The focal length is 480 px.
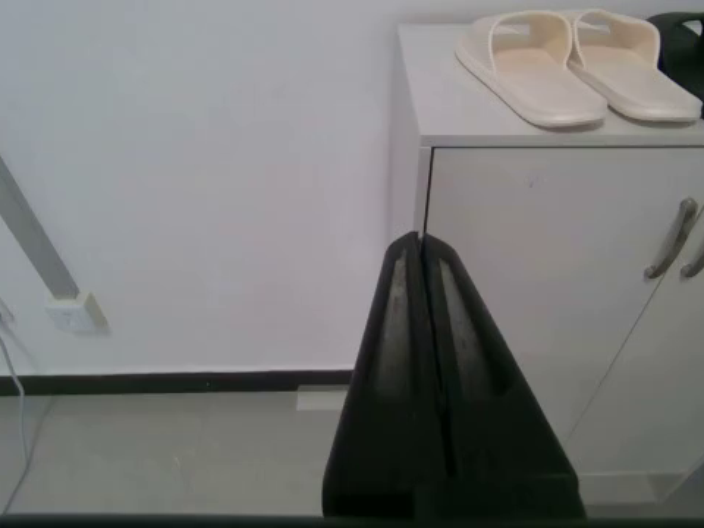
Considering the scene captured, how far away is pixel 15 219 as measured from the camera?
0.65 m

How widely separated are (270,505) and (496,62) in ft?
2.41

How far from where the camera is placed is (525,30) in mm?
379

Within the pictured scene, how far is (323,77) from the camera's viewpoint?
1.763 feet

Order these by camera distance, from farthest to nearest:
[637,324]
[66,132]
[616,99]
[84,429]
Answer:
1. [84,429]
2. [66,132]
3. [637,324]
4. [616,99]

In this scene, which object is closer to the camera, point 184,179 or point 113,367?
point 184,179

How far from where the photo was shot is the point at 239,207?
65.3 cm

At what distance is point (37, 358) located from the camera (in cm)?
86.9

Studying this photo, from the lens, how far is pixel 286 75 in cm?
53.7

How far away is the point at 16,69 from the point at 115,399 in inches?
23.97

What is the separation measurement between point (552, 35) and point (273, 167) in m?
0.36

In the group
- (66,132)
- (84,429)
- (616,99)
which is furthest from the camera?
(84,429)

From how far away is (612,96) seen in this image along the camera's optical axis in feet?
1.08

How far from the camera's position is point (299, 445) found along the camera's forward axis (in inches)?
33.75

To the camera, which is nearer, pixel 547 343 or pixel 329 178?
pixel 547 343

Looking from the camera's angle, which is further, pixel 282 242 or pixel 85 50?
pixel 282 242

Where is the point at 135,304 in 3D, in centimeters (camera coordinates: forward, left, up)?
(77.7, 34.3, -6.4)

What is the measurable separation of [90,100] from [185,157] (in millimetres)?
115

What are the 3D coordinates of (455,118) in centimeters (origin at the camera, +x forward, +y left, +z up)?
(32.2, -7.0, 9.9)

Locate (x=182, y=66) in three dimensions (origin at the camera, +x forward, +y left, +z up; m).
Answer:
(0.532, 0.184, 0.214)

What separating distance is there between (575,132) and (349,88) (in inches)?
11.77

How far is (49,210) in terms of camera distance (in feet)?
2.15

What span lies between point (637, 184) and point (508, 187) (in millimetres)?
97
